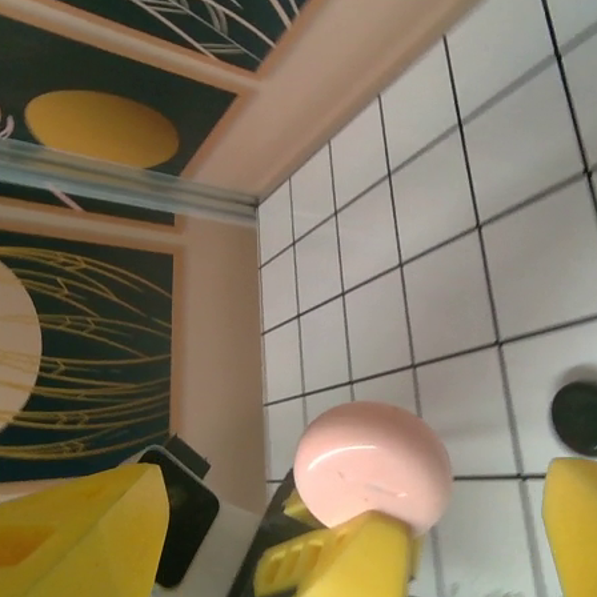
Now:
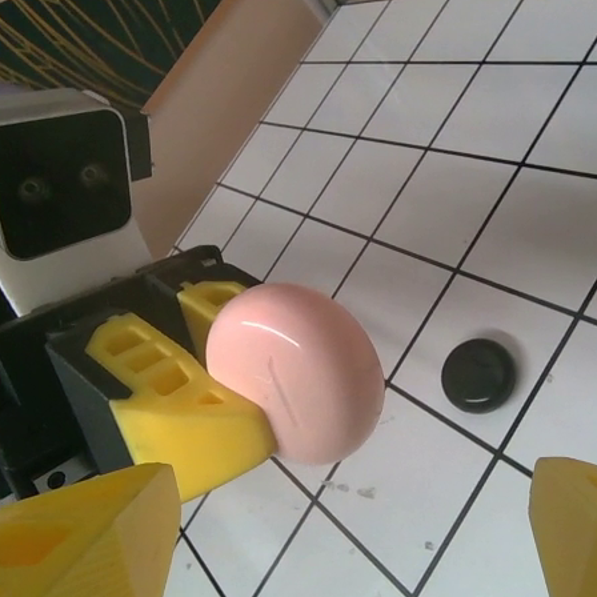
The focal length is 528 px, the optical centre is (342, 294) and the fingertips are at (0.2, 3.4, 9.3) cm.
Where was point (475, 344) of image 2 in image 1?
[564, 394]
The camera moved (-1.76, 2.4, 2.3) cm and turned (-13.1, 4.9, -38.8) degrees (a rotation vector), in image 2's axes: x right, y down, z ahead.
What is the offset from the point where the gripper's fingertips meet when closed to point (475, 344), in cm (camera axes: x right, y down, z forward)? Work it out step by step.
Same point in image 1: (564, 394)
Lens distortion: small
Without the rotation = (564, 394) rotated by (13.1, -4.9, 38.8) degrees = (442, 374)
Parallax in x = 442 - 475 = -33 px
Pixels from centre = 442 - 342 = 100 px
Depth = (focal length · move right - pixels from centre · move ahead) / parallax = (528 · (-1.76) - 100 · 2.3) / (-33) = (-929.28 - 230) / (-33) = -1159.28 / (-33) = 35.1 cm
Right of the camera = (x - centre x) · depth / focal length = (475 - 342) · 35.1 / 528 = 8.8 cm
Down from the camera = (y - centre y) · depth / focal length = (344 - 294) · 35.1 / 528 = 3.3 cm
Offset = (right, down, depth) - fingertips = (8.8, 3.3, 35.1) - (0.2, 3.4, 9.3) = (8.6, -0.1, 25.8) cm
Is that point where the fingertips would close? no
